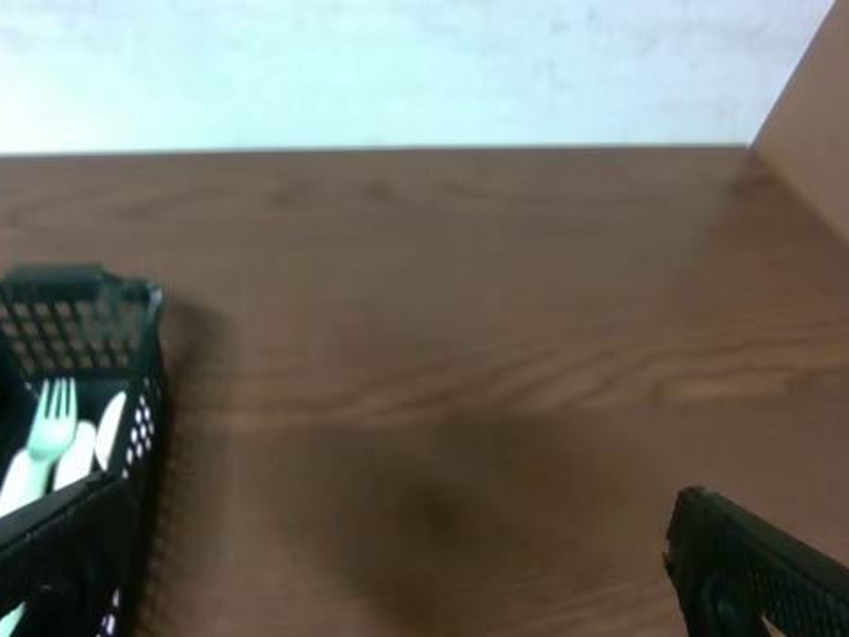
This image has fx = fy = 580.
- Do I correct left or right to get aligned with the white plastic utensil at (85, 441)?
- Left
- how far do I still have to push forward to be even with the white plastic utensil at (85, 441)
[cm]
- About 21.1 cm
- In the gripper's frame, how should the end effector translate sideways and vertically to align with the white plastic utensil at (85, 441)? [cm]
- Left by 19.0 cm / down by 14.3 cm
